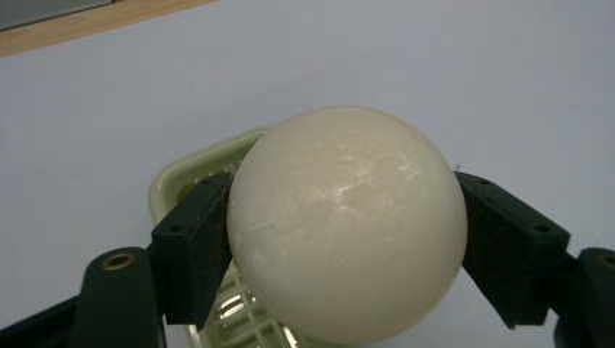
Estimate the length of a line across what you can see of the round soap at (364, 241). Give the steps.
Real span ≈ 6.1 cm
Edges: (261, 138), (430, 308)
Span in the image = √((430 − 261)² + (308 − 138)²) = 240 px
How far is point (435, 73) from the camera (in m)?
0.24
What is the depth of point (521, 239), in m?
0.07
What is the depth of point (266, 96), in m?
0.23
